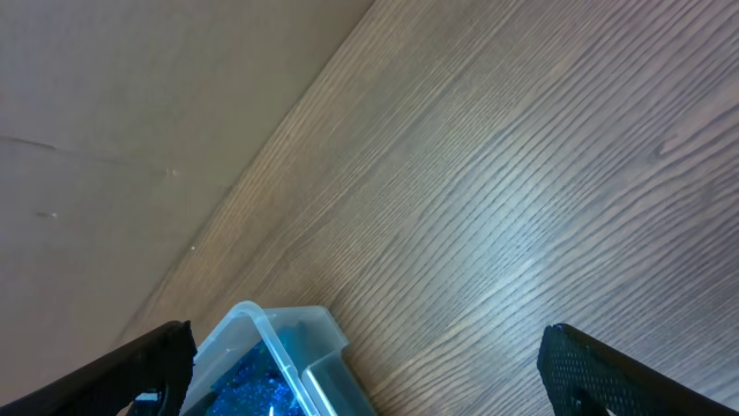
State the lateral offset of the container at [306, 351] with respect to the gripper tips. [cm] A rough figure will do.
left: 7
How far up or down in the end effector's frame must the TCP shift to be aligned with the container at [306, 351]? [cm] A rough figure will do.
down: 25
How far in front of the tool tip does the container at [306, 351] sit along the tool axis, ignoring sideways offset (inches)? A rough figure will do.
9
